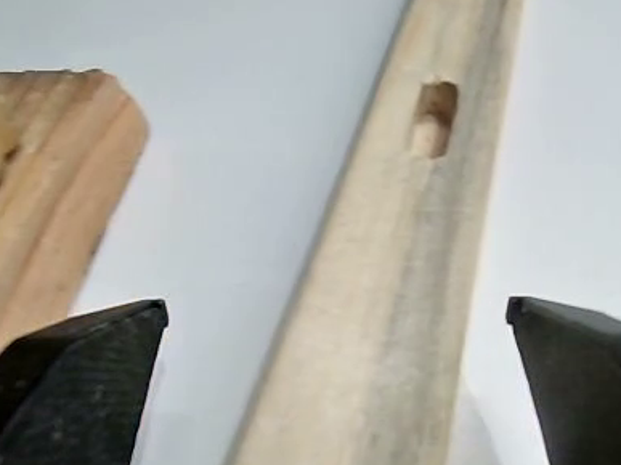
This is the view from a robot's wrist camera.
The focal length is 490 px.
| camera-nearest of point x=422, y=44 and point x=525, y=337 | point x=525, y=337 |
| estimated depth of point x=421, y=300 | 0.10 m |
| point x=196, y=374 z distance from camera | 0.12 m |
